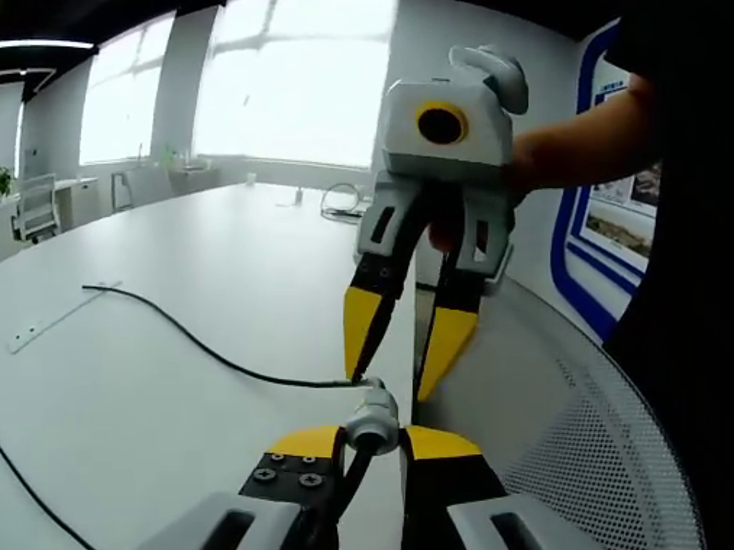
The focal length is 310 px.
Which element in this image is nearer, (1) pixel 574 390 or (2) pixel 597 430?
(2) pixel 597 430

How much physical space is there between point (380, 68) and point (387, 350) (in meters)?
2.433

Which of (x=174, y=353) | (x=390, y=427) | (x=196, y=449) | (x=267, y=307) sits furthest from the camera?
(x=267, y=307)

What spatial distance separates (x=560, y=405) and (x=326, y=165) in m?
2.466

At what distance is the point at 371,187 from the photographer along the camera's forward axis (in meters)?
2.386

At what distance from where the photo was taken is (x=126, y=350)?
0.315 meters

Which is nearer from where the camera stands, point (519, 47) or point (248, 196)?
point (248, 196)

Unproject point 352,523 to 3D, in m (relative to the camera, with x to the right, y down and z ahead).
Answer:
(-0.013, 0.199, 0.186)

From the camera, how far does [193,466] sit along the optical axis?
8.00 inches

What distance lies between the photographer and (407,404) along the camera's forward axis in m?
0.330

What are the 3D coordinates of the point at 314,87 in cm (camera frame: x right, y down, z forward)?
(-44.3, -159.4, 222.5)

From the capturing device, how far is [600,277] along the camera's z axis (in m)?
1.426

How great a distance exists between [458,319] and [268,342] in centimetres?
32.5

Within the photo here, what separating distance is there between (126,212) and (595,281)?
8.100 ft

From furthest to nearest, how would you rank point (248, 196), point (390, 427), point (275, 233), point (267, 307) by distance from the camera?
1. point (248, 196)
2. point (275, 233)
3. point (267, 307)
4. point (390, 427)

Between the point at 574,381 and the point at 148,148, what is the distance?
3.942 metres

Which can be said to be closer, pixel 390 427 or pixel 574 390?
pixel 390 427

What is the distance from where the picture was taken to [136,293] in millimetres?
456

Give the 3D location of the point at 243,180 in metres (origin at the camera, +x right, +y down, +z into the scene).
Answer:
(-1.126, -0.878, 2.561)

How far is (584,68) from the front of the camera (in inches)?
55.05

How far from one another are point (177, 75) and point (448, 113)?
143.02 inches

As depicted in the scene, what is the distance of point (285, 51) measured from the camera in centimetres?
213.6

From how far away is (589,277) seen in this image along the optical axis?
152.5 centimetres
